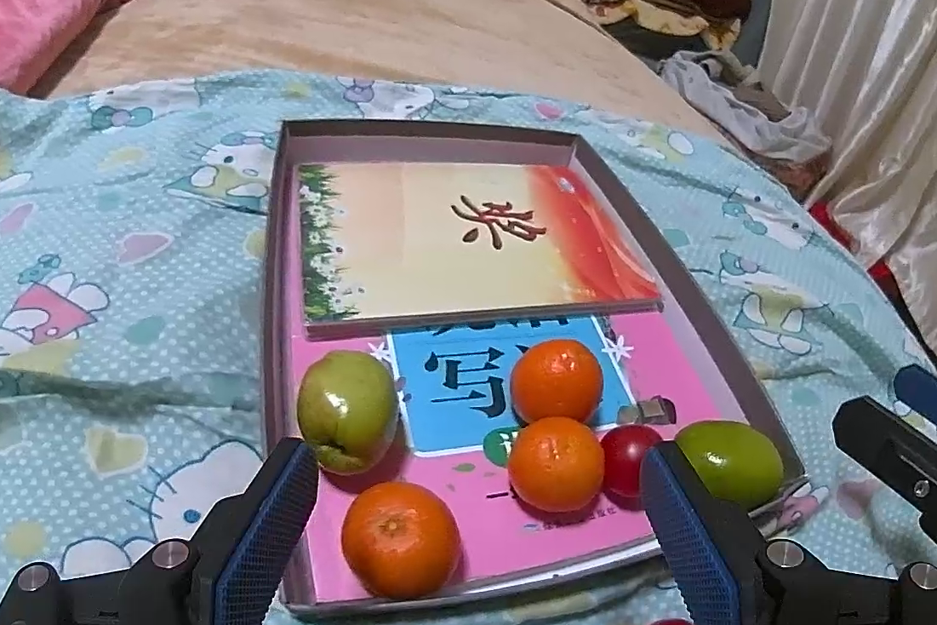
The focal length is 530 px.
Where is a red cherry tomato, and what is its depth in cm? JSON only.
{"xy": [629, 442], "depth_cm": 20.4}
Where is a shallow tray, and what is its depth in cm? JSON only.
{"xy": [676, 354], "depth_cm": 28.4}
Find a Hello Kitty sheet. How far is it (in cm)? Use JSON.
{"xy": [37, 281], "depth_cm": 20.6}
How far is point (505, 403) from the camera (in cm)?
23.7
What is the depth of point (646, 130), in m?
0.502
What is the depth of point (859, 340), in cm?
32.1
